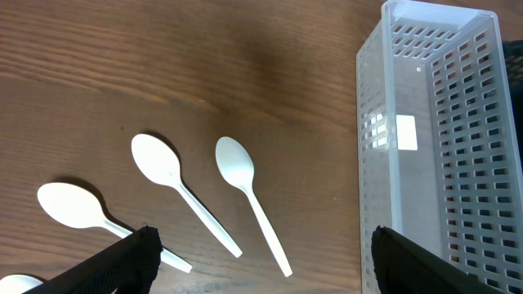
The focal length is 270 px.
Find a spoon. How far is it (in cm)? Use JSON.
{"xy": [233, 158], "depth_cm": 30.2}
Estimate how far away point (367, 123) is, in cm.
30.2
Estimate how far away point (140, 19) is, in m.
0.325
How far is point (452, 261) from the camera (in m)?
0.304
